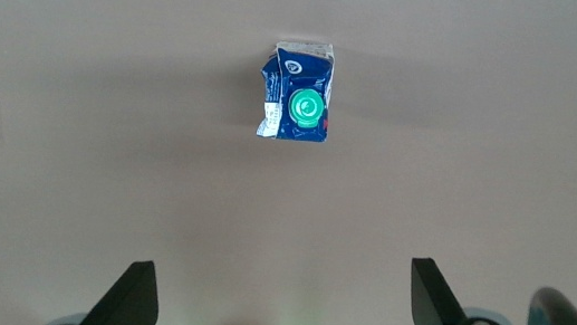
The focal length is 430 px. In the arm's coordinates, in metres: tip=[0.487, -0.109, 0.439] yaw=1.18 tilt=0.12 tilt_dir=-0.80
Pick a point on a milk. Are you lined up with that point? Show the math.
Milk: at (299, 105)
Going straight down, the gripper lands at: (310, 117)
Gap right in the image ≈ -0.010 m
Gap up in the image ≈ 0.011 m
Image right, in the arm's axes = (cos(yaw), sin(yaw)) = (cos(1.18), sin(1.18)) = (0.381, 0.925)
Image up, in the arm's axes = (-sin(yaw), cos(yaw)) = (-0.925, 0.381)
Move = gap right * image right + gap up * image up = -0.010 * (0.381, 0.925) + 0.011 * (-0.925, 0.381) = (-0.014, -0.005) m
Goal = tip + move = (0.487, -0.109) + (-0.014, -0.005) = (0.473, -0.114) m
Length of the move = sqrt((-0.014)^2 + (-0.005)^2) = 0.015 m
Lined up (within 0.02 m)? 0.015 < 0.02, so yes
